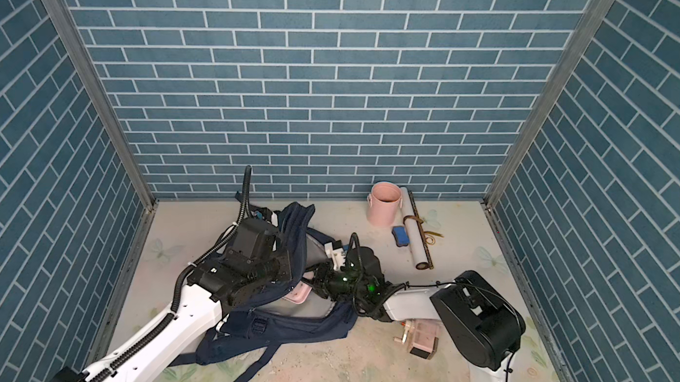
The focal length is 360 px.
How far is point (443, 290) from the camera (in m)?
0.570
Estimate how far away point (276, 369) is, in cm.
87.2
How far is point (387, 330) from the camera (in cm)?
93.8
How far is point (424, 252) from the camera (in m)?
1.074
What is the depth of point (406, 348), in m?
0.905
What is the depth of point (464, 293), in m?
0.603
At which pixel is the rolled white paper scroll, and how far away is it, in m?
(419, 247), 1.078 m
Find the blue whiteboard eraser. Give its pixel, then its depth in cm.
(402, 238), 112.2 cm
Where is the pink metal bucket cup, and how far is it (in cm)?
(384, 201), 108.4 cm
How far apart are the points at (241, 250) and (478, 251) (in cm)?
82.7
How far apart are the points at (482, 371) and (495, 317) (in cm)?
9.1
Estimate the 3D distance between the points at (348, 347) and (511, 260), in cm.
63.1
